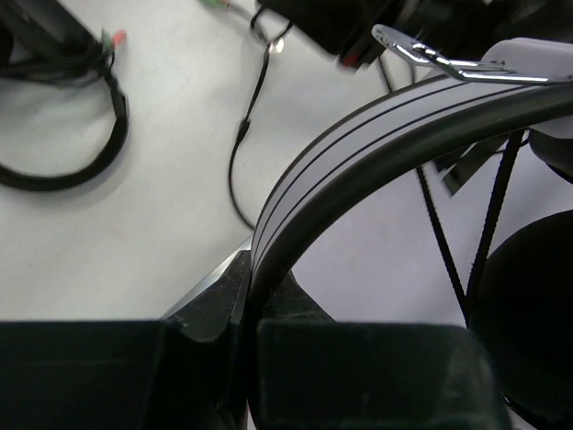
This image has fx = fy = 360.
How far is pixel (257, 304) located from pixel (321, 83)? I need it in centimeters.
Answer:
41.5 cm
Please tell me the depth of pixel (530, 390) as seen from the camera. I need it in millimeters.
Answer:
141 mm
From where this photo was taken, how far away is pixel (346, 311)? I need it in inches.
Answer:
19.1 in
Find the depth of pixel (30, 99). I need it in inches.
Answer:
13.8 in
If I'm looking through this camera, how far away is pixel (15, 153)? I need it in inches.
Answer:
13.6 in
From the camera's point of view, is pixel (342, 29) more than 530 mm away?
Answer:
no
